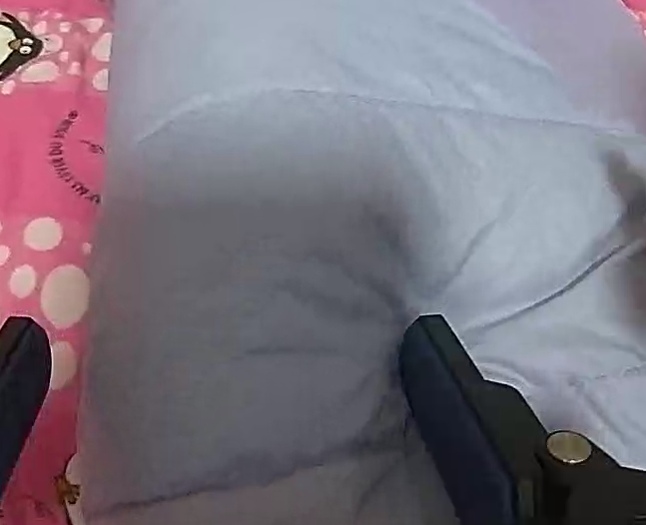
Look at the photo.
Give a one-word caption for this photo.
Fabric
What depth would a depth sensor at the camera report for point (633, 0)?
17.3 inches
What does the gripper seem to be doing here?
It seems to be handling or folding a piece of soft fabric.
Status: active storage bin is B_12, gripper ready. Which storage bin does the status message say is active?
The active storage bin is B_12.
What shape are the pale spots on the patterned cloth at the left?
They are round.
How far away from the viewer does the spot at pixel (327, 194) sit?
4.9 inches
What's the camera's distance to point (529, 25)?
7.0 inches
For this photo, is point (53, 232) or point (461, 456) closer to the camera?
point (461, 456)
